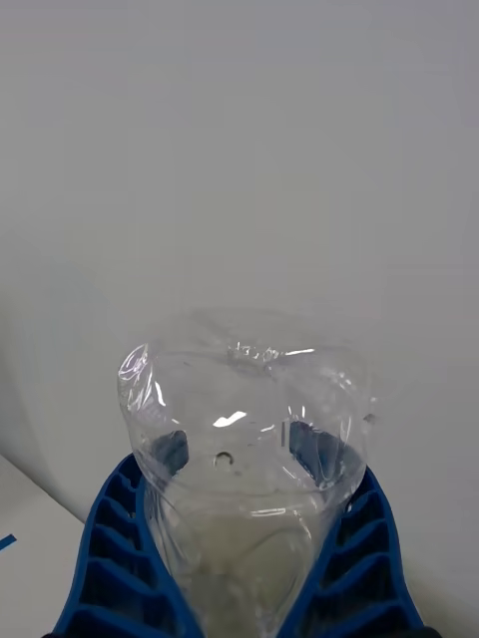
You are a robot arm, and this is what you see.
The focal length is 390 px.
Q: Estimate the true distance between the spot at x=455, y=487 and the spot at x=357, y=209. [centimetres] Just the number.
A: 22.3
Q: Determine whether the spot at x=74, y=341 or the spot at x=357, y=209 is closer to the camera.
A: spot at x=357, y=209
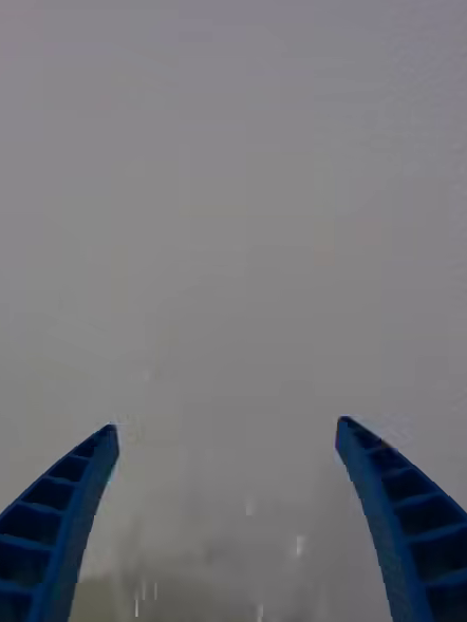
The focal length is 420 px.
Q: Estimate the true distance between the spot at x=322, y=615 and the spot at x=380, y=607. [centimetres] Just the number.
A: 3.2
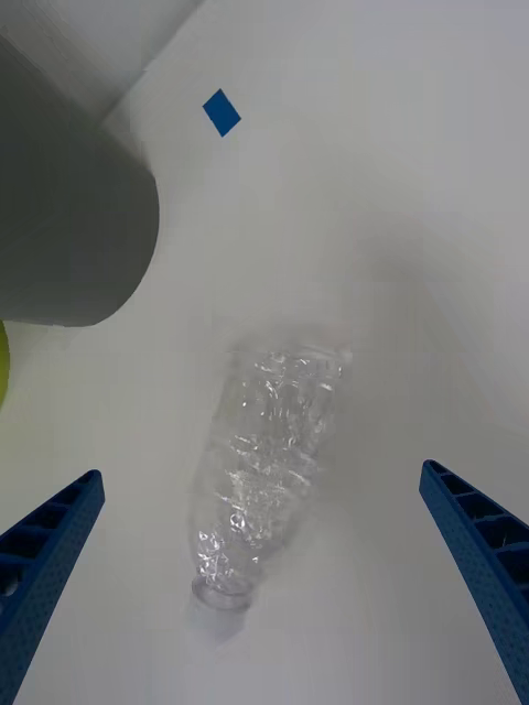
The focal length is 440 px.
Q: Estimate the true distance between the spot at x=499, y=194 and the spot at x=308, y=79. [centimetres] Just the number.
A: 15.2
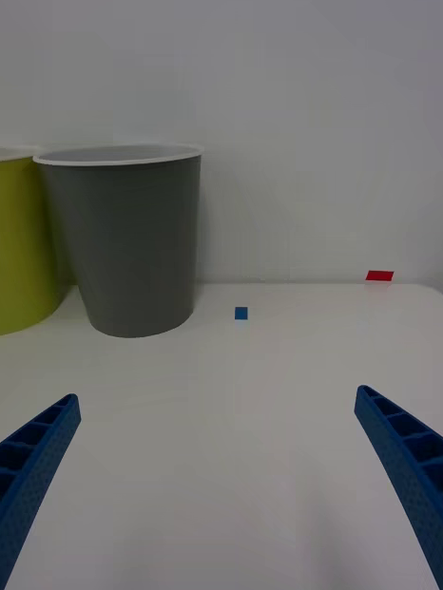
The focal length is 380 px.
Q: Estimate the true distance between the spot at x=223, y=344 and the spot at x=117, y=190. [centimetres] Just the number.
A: 22.9
